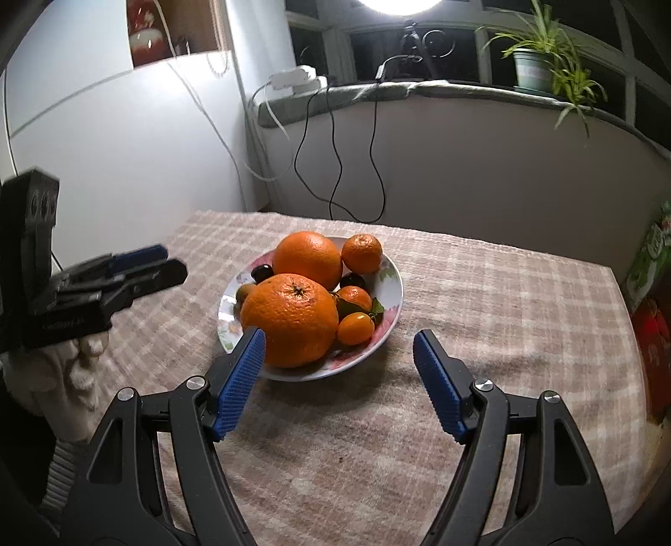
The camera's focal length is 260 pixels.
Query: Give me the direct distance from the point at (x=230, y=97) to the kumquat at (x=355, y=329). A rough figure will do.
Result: 0.71 m
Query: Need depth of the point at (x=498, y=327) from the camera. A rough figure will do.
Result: 0.21 m
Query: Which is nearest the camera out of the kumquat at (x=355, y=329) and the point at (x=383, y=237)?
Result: the kumquat at (x=355, y=329)
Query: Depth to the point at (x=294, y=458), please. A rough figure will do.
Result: 0.15 m
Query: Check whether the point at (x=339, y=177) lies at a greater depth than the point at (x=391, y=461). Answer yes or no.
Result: yes
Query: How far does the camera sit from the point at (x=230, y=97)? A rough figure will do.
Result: 0.56 m
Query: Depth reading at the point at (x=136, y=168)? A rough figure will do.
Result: 0.40 m
